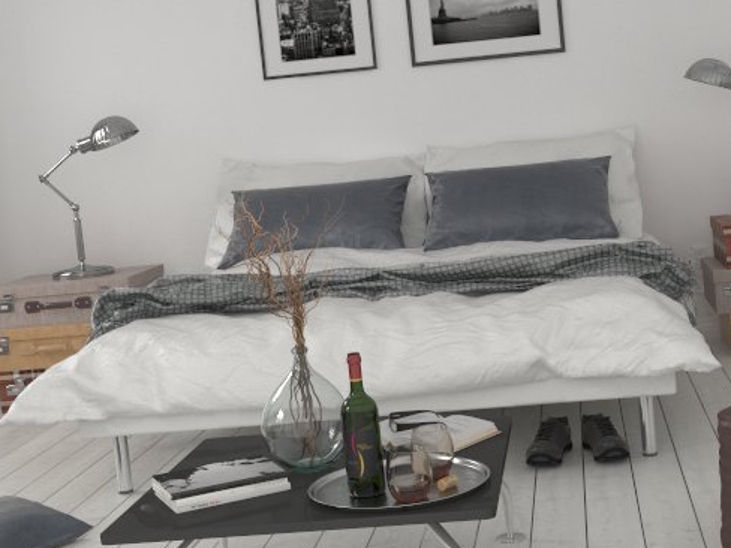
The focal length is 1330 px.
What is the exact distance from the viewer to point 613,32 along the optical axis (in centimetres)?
606

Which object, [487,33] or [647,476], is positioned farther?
[487,33]

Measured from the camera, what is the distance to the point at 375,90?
6.26 metres

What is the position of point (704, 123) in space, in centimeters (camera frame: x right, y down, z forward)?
(157, -70, 605)

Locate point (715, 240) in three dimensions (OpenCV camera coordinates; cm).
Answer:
(155, -15, 580)

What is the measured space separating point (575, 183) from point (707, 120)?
0.88 metres

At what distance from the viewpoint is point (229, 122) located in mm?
6384

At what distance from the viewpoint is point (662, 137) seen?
6.09m

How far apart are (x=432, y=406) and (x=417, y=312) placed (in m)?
0.29

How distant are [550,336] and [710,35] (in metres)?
2.63

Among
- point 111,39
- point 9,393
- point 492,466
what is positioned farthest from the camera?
point 111,39

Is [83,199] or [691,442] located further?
[83,199]

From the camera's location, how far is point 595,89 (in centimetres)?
611

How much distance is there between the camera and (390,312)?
420 centimetres

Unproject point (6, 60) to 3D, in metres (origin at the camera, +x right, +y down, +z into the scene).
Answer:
(-1.72, -1.03, 6.51)

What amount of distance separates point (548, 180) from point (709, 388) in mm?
1206

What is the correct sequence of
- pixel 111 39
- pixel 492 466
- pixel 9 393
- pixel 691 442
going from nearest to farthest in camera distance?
1. pixel 492 466
2. pixel 691 442
3. pixel 9 393
4. pixel 111 39

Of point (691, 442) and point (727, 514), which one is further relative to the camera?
point (691, 442)

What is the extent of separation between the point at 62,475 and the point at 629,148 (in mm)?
2849

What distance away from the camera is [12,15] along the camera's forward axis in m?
6.48

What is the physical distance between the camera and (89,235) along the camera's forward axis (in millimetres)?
6558

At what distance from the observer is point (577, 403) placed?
492 cm

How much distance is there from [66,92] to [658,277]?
338cm
